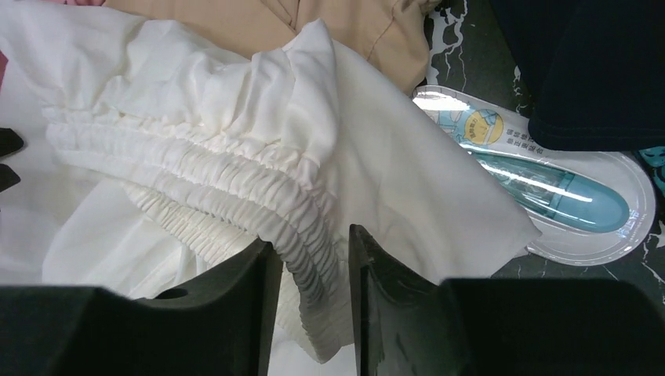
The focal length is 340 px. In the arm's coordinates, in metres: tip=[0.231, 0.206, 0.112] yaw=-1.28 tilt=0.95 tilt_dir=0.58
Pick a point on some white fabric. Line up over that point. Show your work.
White fabric: pixel (275, 148)
Spot straight below the gripper: (315, 231)
Error right in the image ~ -0.014 m
Error up in the image ~ 0.037 m
Image right, in the arm's axes = (cos(yaw), sin(yaw)) = (cos(-1.28), sin(-1.28)) = (0.287, -0.958)
Image up, in the arm's axes = (-sin(yaw), cos(yaw)) = (0.958, 0.287)
Move = error right * image right + error up * image up = -0.014 * (0.287, -0.958) + 0.037 * (0.958, 0.287) = (0.031, 0.024) m
Target = tip + move = (0.231, 0.206) + (0.031, 0.024) = (0.262, 0.230) m
Distance to move = sqrt(0.031**2 + 0.024**2) = 0.039 m
Lined up before the move (within 0.02 m)? 0.039 >= 0.02, so no
